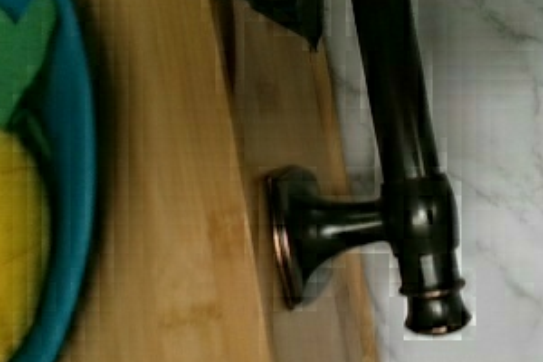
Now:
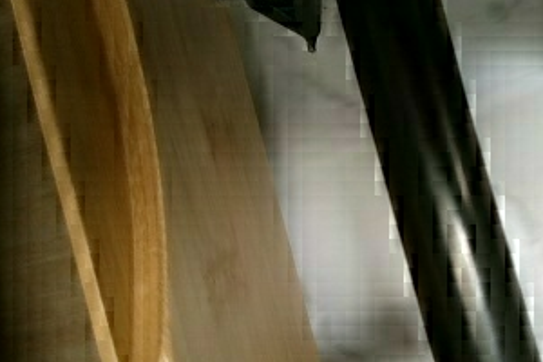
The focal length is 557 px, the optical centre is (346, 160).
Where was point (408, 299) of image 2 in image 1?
[501, 137]
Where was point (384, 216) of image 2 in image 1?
[488, 76]
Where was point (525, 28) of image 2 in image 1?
out of view
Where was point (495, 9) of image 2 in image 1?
out of view
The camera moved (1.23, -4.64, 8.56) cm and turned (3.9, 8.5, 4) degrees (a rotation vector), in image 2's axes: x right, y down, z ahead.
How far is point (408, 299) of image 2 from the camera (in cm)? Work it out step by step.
Same point in image 1: (501, 137)
Lens distortion: small
With the camera's turn undone = (501, 137) rotated by (-3.9, -8.5, -4) degrees = (414, 167)
Shift in y = 167 - 299 = -132 px
Pixels from centre = 167 - 160 = 7 px
Depth = (focal length × move down - pixels from centre × move ahead) / shift = (557 × (-4.64) - 7 × 8.56) / (-132) = (-2584.48 - 59.92) / (-132) = -2644.4 / (-132) = 20.0 cm
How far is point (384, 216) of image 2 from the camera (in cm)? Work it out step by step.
Same point in image 1: (488, 76)
Lens distortion: small
With the camera's turn undone = (488, 76) rotated by (-3.9, -8.5, -4) degrees = (397, 110)
Shift in y = 110 - 216 = -106 px
Pixels from centre = 110 - 160 = -50 px
Depth = (focal length × move down - pixels from centre × move ahead) / shift = (557 × (-4.64) - (-50) × 8.56) / (-106) = (-2584.48 - (-428)) / (-106) = -2156.48 / (-106) = 20.3 cm
